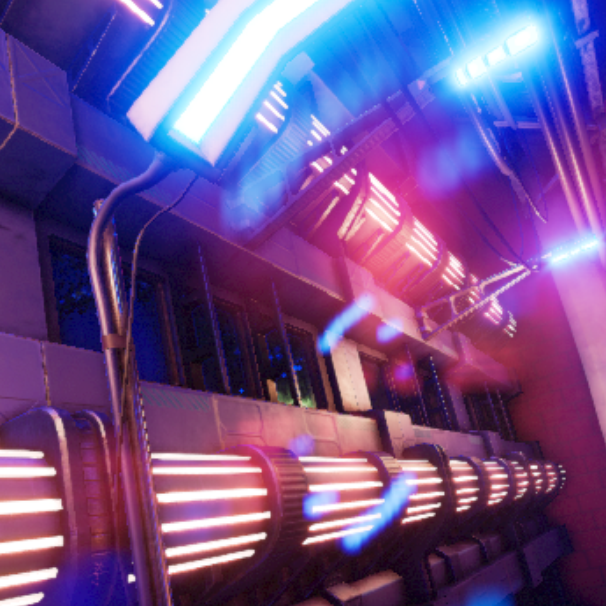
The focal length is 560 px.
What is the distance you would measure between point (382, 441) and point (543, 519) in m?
10.1

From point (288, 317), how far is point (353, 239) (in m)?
2.55

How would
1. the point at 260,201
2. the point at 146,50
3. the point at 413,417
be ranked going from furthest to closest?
the point at 413,417 > the point at 260,201 > the point at 146,50

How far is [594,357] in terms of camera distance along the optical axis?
11.5 metres

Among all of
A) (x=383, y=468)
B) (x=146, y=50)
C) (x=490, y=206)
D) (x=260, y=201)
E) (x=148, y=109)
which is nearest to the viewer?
(x=148, y=109)

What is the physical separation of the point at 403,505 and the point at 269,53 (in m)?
4.24

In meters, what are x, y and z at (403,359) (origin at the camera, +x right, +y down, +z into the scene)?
(1.89, 1.08, 10.27)

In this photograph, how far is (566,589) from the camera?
45.3ft

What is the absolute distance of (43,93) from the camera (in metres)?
4.43

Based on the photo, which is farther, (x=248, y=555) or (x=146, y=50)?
(x=146, y=50)

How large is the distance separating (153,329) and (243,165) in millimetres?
2692

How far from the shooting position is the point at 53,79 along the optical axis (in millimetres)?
4590

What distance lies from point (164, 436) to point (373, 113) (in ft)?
11.6

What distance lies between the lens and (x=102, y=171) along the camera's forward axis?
4.80m

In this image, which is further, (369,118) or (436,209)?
(436,209)

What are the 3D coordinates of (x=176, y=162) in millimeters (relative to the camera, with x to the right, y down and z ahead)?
(-540, -588, 2715)

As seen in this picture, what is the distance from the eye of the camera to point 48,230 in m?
4.81

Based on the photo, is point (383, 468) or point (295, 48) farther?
point (383, 468)

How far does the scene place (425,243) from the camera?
10.7 metres

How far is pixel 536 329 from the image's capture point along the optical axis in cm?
1625

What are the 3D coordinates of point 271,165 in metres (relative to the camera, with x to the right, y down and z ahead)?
(-0.34, -1.60, 7.41)

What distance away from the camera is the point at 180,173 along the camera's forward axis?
5711 mm

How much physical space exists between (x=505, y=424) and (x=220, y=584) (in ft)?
40.2
